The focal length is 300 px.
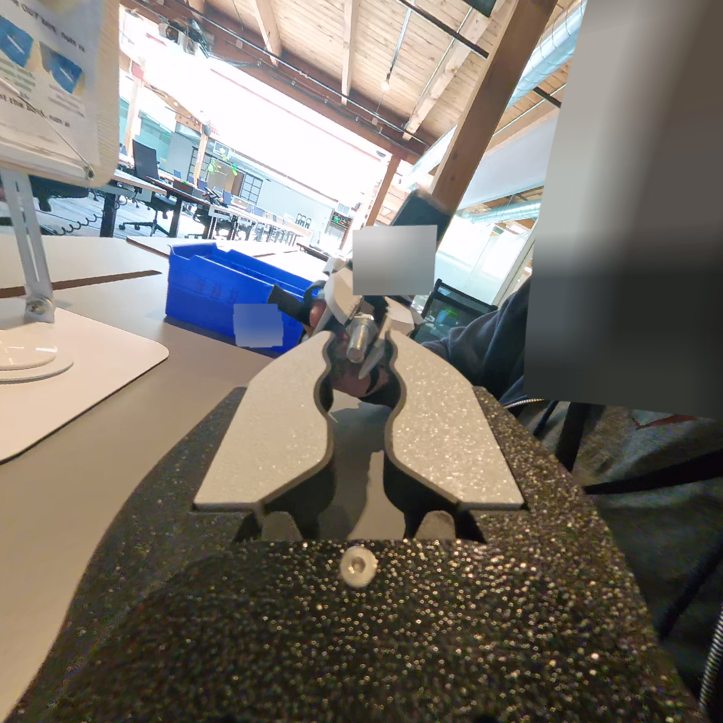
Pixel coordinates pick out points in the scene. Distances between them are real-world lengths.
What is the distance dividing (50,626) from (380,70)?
618.1 centimetres

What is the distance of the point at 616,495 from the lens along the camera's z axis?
228 mm

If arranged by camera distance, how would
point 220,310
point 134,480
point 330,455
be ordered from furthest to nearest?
point 220,310 > point 134,480 > point 330,455

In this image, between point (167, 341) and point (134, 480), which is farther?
point (167, 341)

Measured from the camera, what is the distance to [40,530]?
0.521 feet

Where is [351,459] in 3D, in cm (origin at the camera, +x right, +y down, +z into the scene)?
(-1.1, 10.4, 32.2)

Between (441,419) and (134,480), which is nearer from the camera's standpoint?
(441,419)

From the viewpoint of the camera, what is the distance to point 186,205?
435.9 centimetres

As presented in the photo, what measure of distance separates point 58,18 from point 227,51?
6.962 metres

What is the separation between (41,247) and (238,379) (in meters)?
0.217

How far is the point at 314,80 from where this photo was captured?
4834 mm

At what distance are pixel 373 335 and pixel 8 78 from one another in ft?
1.093

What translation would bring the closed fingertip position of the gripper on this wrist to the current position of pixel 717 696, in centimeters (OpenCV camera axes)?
(19.3, 19.2, 2.1)

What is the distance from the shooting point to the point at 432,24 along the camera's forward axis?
3341 millimetres

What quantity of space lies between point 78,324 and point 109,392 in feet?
0.448

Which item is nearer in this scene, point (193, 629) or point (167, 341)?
point (193, 629)

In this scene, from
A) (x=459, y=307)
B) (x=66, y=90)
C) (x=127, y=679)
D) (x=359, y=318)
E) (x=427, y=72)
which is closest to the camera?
(x=127, y=679)

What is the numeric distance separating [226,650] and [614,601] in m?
0.059

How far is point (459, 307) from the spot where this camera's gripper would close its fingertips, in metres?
1.851

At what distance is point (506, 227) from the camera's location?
469.9 cm

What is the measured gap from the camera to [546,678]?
0.038 meters

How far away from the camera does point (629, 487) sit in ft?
0.727

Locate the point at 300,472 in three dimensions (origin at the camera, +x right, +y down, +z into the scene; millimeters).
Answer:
(-14, 25, 68)

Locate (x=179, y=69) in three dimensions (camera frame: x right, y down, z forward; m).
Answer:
(-2.958, -4.728, 4.917)

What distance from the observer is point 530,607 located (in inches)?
1.75

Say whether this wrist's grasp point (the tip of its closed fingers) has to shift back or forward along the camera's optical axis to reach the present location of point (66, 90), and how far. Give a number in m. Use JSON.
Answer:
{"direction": "forward", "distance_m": 0.122}

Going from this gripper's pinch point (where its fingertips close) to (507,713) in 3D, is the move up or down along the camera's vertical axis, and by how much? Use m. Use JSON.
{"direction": "down", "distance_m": 0.053}
